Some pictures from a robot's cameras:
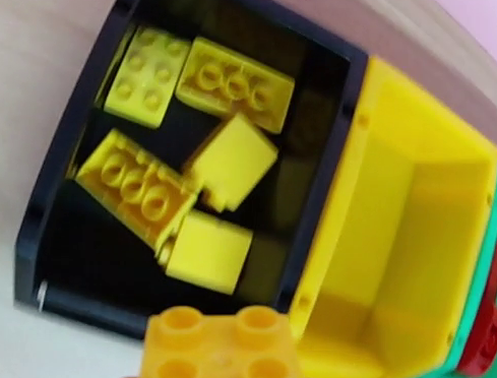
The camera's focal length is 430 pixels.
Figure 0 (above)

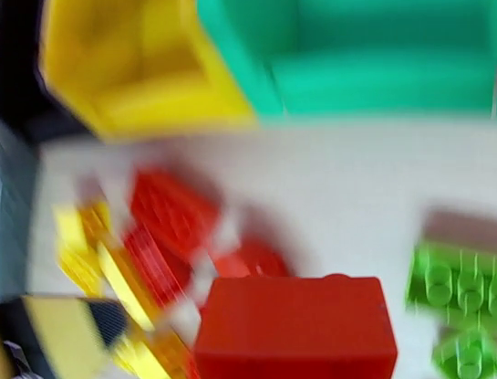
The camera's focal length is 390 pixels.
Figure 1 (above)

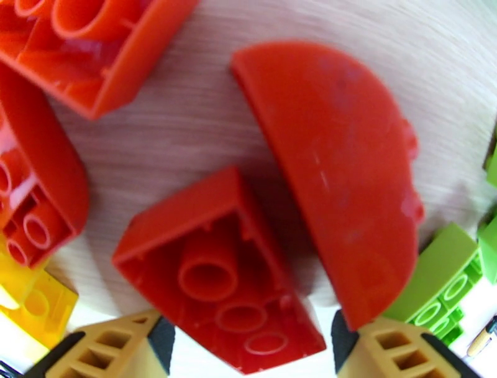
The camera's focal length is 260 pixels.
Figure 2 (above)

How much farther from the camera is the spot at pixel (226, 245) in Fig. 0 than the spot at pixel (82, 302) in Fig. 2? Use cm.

13.6cm

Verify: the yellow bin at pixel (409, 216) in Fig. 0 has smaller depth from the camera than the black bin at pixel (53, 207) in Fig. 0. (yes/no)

no

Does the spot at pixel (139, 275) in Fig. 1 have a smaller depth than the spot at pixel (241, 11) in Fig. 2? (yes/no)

no

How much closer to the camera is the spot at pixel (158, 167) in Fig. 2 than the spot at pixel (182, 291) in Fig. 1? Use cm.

18.2cm

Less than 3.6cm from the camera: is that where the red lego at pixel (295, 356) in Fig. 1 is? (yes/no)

no

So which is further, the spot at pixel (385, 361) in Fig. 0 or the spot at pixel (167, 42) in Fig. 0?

the spot at pixel (385, 361) in Fig. 0

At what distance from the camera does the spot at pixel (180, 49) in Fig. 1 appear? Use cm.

23.4cm

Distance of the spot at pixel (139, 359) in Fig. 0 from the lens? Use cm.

24.0cm

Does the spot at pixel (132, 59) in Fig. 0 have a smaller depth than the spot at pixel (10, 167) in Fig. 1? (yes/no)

yes

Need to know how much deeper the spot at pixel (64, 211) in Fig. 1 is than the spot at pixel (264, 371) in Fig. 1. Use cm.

23.1cm

